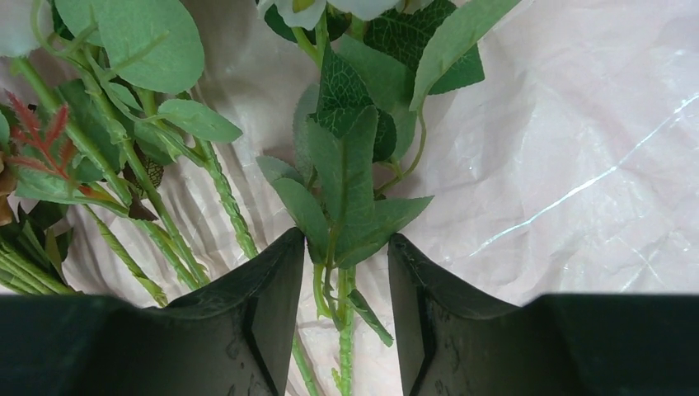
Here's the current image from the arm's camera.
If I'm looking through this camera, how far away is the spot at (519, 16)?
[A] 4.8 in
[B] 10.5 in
A
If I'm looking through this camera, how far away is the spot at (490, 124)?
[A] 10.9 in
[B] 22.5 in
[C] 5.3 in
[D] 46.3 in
C
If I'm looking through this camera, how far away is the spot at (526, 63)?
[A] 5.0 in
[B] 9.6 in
A
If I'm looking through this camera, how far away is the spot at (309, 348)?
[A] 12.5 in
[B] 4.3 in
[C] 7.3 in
C
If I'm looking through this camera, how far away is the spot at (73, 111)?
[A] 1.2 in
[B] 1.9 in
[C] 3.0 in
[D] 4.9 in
D
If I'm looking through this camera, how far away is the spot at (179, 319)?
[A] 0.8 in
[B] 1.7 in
B
